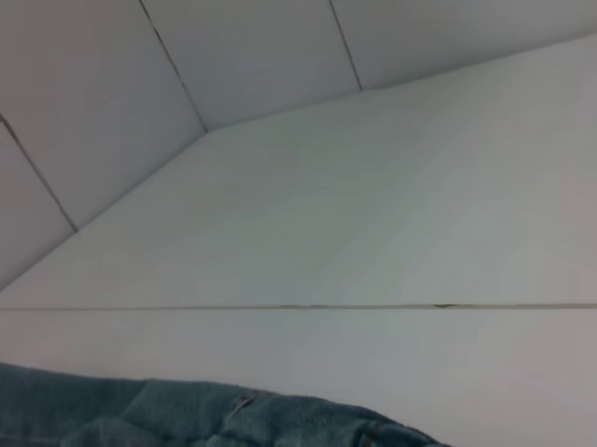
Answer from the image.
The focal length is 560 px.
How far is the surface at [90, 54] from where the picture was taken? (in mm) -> 929
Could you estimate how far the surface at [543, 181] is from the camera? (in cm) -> 48.0
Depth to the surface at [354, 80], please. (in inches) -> 36.8
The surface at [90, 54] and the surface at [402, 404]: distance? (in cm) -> 82.2
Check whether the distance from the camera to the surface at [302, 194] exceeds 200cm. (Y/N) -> N
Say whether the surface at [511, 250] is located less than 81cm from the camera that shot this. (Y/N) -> Y
